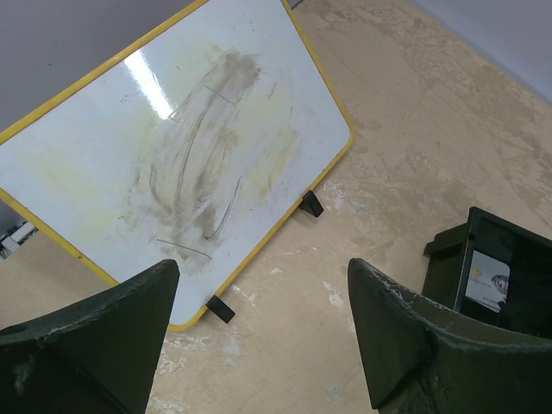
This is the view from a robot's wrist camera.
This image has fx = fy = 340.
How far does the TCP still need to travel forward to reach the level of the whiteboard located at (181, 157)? I'd say 15 centimeters.
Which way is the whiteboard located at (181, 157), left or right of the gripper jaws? The whiteboard located at (181, 157)? left.
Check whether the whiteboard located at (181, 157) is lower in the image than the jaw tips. No.
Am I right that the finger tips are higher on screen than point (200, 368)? Yes.
